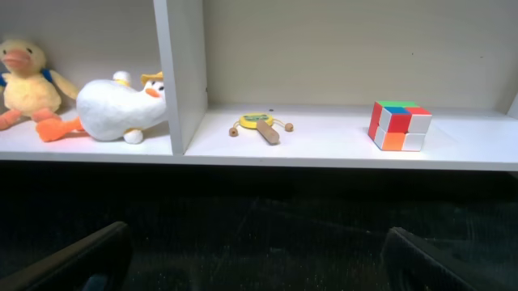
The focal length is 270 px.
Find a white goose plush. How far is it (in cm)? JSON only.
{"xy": [121, 109], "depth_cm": 31.7}
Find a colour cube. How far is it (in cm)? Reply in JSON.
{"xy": [398, 125], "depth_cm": 32.1}
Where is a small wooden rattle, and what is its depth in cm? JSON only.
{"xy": [261, 126], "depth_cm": 37.7}
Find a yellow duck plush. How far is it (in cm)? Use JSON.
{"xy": [29, 81], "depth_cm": 37.6}
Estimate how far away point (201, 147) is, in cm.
33.6
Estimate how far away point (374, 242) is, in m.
0.318
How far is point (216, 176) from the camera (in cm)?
42.9
